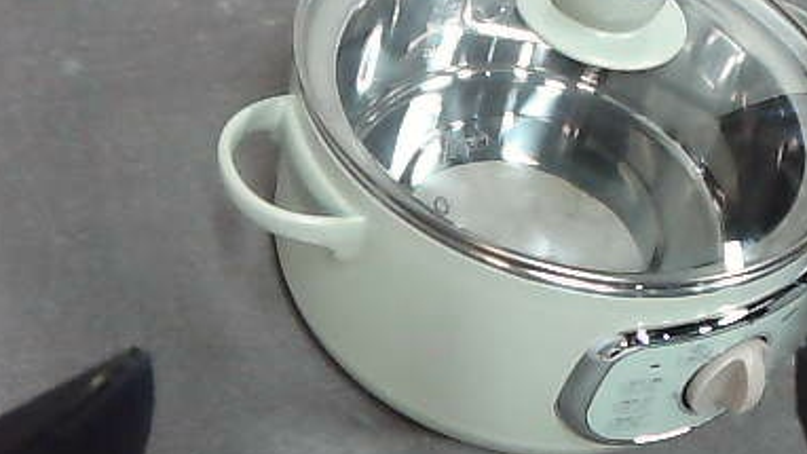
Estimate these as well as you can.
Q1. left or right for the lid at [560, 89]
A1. right

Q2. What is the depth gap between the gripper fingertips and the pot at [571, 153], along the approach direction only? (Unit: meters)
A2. 0.390 m

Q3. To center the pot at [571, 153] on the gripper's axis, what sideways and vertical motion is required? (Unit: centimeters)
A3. right 5.3 cm, then down 10.0 cm

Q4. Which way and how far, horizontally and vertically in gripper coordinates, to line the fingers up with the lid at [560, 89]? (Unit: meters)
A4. right 0.045 m, then down 0.061 m

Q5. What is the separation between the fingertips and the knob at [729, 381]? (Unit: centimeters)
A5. 25.2 cm

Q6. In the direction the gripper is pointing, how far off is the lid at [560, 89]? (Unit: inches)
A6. 14.9 in

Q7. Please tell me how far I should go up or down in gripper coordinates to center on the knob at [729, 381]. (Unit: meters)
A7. down 0.125 m

